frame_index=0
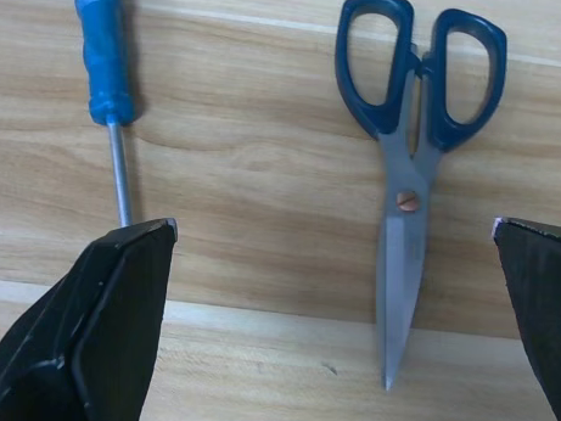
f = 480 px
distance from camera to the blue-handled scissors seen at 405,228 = 190 mm
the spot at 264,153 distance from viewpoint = 203 mm
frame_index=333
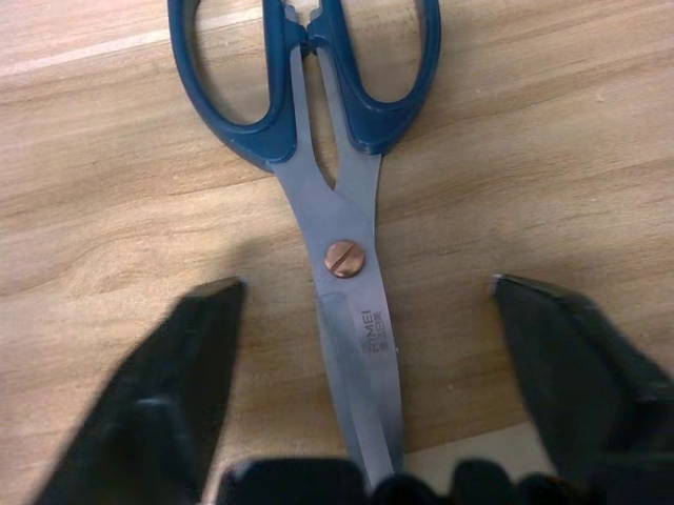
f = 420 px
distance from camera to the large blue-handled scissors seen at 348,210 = 111 mm
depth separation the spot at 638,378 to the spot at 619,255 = 49 mm
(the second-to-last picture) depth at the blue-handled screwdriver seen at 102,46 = 199 mm
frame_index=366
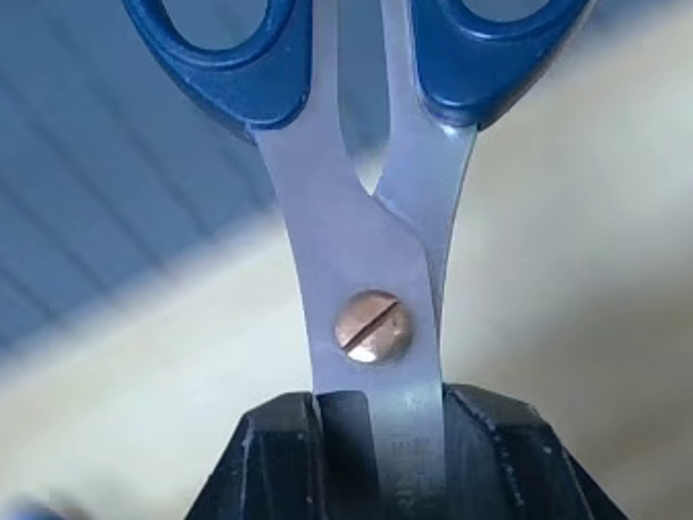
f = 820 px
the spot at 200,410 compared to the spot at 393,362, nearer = the spot at 393,362
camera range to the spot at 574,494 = 75 mm
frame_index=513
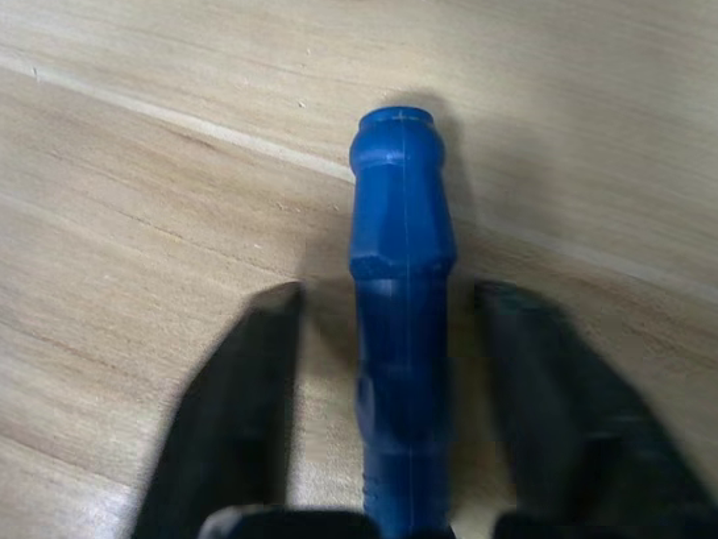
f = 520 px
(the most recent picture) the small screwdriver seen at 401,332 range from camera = 98 mm
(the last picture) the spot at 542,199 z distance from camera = 115 mm
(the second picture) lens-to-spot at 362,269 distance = 107 mm
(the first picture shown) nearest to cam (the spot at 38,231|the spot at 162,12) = the spot at 38,231
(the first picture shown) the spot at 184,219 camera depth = 195 mm
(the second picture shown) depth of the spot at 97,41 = 133 mm
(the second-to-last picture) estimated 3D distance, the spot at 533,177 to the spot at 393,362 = 204 mm
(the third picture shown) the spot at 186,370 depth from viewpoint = 311 mm
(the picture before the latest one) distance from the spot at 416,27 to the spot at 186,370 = 229 mm
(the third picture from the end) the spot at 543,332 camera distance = 82 mm
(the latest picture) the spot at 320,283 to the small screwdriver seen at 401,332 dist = 25 mm
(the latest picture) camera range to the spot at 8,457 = 115 mm
